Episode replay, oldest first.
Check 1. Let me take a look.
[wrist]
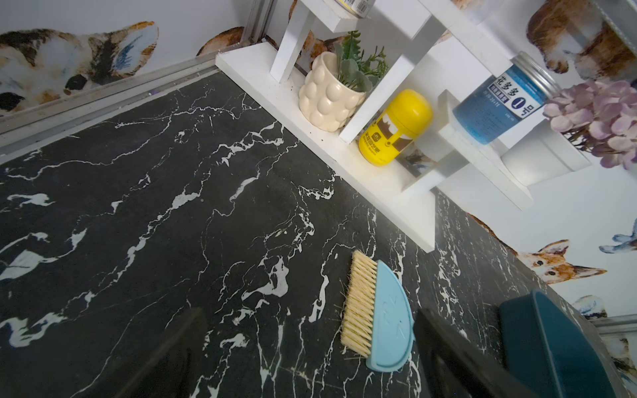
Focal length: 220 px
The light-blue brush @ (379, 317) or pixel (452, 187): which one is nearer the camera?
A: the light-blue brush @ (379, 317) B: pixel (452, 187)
A
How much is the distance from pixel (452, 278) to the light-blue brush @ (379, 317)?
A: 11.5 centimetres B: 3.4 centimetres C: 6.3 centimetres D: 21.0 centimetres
D
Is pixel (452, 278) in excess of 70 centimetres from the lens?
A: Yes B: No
B
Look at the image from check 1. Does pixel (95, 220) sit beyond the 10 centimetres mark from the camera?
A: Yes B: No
A
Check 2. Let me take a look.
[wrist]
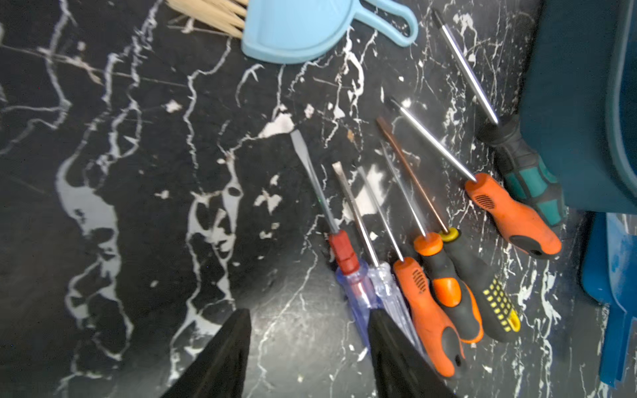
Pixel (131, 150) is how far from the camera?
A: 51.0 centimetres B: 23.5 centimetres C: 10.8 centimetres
C
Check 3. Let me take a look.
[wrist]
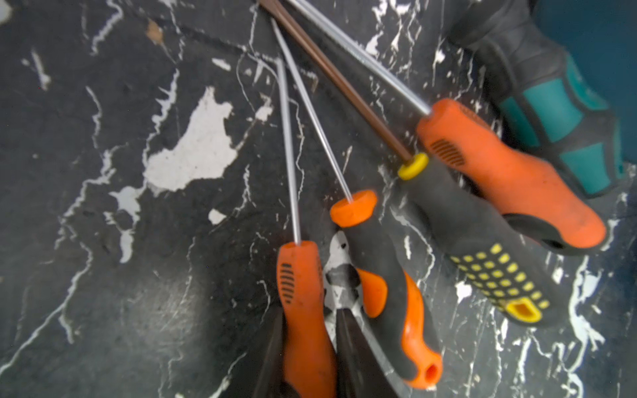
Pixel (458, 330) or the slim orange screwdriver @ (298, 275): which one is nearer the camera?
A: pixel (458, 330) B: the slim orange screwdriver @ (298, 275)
B
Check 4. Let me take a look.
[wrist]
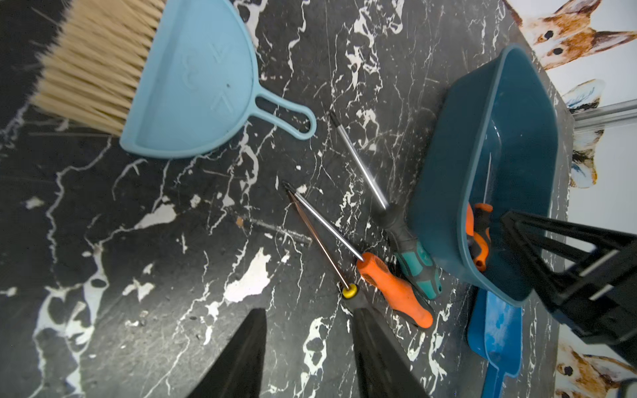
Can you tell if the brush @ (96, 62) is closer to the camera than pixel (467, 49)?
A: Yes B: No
A
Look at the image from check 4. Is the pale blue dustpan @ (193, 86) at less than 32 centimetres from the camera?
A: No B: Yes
B
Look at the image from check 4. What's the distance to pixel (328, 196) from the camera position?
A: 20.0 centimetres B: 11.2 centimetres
A
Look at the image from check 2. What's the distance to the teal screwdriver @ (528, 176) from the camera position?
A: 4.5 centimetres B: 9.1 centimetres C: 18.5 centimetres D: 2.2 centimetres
C
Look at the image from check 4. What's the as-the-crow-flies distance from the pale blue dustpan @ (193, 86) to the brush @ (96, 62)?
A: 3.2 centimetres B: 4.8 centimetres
B
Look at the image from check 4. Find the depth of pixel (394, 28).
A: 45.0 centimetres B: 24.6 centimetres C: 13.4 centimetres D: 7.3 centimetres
B
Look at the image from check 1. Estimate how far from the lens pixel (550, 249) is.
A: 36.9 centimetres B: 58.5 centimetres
B
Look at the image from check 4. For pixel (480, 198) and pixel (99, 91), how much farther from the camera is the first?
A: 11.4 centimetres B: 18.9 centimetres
B
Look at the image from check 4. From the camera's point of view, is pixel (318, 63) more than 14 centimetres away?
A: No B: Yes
B
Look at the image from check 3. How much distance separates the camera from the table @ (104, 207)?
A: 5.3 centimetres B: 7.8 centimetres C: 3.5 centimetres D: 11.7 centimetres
B
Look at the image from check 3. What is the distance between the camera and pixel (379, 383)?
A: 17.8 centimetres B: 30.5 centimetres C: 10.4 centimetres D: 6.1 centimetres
D
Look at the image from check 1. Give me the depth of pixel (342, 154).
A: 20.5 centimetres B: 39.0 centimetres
B
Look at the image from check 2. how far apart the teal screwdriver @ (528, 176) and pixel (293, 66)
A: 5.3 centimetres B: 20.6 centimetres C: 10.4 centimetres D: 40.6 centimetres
B
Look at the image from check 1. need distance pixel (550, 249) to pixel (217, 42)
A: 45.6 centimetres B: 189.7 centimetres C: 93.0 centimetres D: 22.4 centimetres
C
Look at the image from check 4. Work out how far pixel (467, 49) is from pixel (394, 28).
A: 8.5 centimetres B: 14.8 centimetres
B
